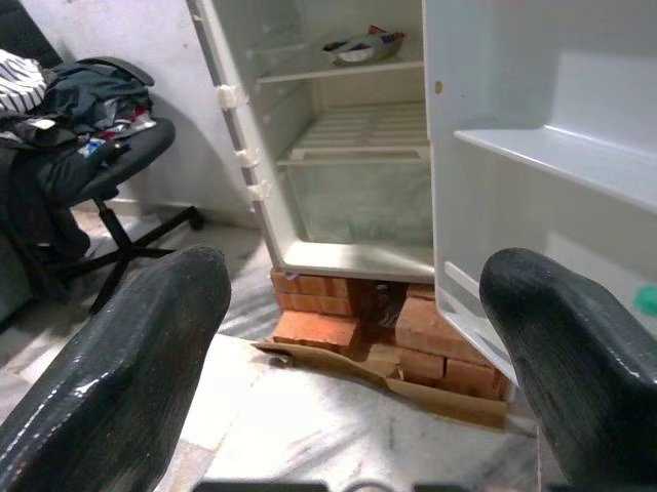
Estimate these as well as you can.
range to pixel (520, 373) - 8.8 cm
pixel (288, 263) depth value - 99.1 cm
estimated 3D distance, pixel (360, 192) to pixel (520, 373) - 83.8 cm
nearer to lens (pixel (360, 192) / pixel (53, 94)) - Pixel (360, 192)
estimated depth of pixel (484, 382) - 83.5 cm
